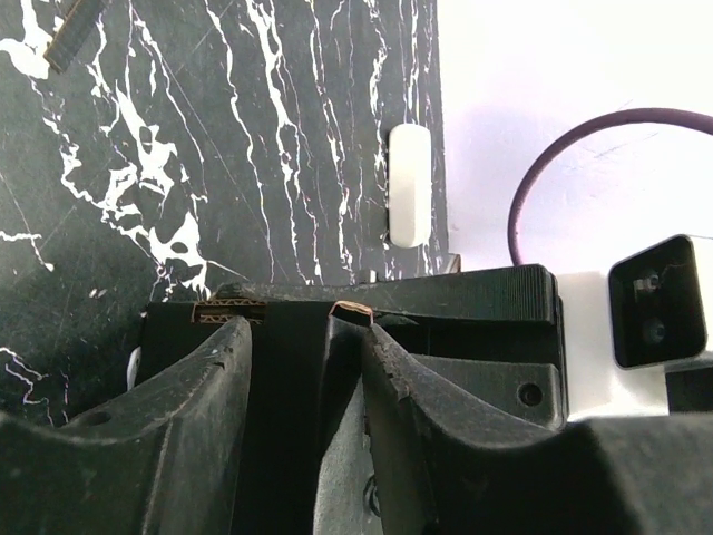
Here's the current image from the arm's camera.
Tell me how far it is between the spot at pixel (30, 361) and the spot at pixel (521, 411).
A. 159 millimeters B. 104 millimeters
A.
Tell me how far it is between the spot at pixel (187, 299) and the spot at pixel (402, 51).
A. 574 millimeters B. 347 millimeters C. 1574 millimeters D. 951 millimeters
B.
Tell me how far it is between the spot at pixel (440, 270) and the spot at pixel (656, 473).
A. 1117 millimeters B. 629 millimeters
B.
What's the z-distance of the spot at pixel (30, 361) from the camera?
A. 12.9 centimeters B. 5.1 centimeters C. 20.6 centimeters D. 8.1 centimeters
A.
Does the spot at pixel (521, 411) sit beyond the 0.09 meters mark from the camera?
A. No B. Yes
B.
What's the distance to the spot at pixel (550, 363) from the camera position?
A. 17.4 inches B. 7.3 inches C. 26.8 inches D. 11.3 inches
B.
